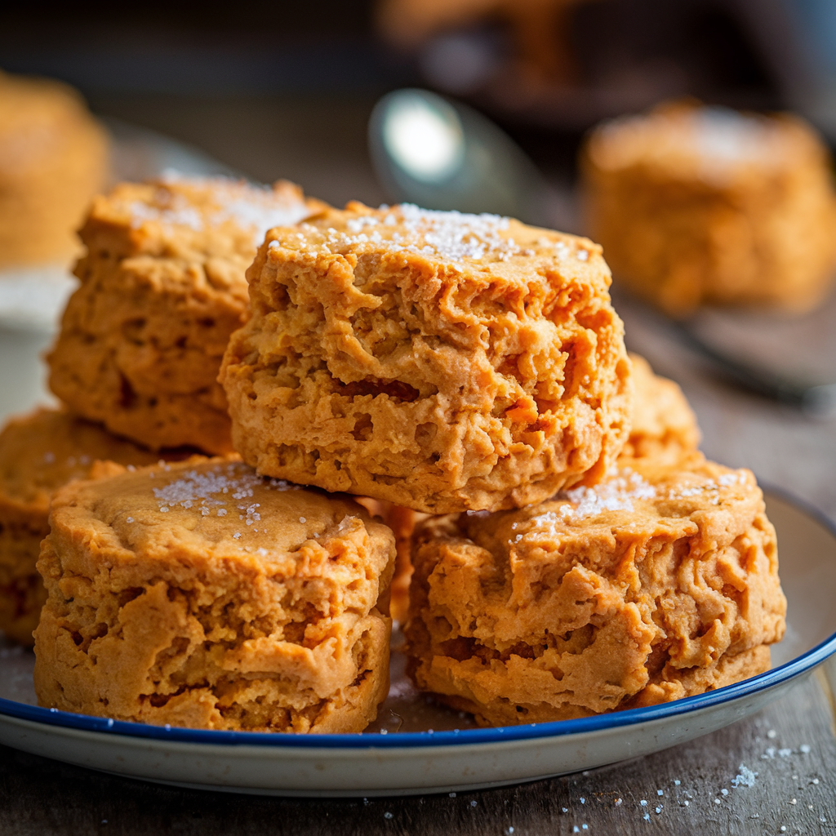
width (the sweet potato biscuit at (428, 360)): 0.063 meters
